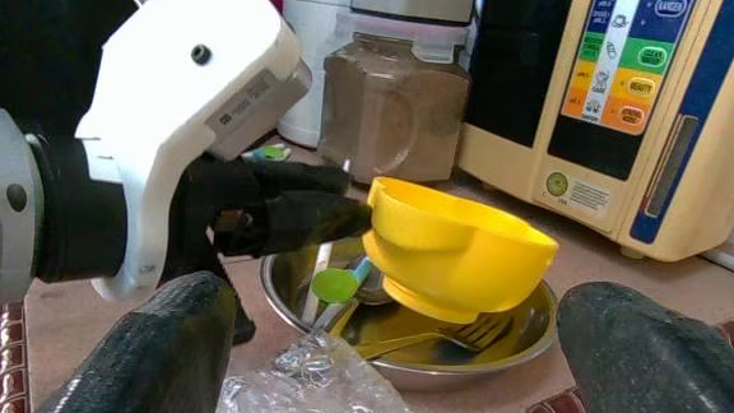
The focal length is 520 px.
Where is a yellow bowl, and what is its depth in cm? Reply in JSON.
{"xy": [456, 258], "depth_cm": 23.5}
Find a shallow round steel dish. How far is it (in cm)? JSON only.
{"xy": [530, 340], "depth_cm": 25.6}
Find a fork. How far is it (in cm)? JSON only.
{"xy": [477, 337], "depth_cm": 27.5}
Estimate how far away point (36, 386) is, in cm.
22.6
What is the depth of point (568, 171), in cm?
39.4
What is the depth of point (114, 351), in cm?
6.8
